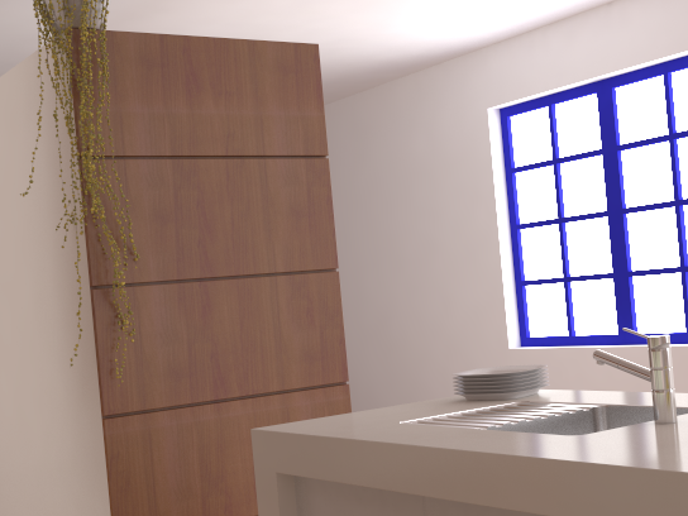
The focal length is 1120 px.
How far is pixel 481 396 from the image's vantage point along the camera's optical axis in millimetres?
2905

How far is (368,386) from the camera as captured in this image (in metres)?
7.89

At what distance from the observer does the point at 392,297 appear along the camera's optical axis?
24.9 ft

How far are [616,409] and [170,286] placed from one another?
1612 millimetres

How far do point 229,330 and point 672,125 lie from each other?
2931 mm

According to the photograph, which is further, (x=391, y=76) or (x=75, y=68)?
(x=391, y=76)

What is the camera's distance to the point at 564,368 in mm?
6223

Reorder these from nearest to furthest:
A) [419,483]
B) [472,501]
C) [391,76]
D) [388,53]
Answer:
[472,501]
[419,483]
[388,53]
[391,76]

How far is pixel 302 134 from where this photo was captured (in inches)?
155

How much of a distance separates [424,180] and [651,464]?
5.57 metres

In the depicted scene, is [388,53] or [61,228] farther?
[388,53]

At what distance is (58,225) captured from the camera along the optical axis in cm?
354

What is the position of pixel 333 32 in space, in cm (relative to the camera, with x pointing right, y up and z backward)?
(-5, 119, -596)

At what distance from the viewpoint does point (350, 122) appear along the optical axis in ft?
25.9

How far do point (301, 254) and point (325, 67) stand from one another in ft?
10.4

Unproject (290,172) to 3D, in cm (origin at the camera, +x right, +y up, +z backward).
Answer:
(-18, 29, -389)

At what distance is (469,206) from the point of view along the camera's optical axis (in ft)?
22.5

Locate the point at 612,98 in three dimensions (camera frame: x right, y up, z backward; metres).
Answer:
(1.43, 0.85, -5.95)

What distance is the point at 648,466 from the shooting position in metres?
1.70

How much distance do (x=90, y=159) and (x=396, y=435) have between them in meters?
1.54

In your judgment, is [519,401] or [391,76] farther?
[391,76]

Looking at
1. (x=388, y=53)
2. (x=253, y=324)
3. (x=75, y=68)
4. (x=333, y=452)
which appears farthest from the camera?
(x=388, y=53)

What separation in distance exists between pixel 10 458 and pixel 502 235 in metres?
3.34
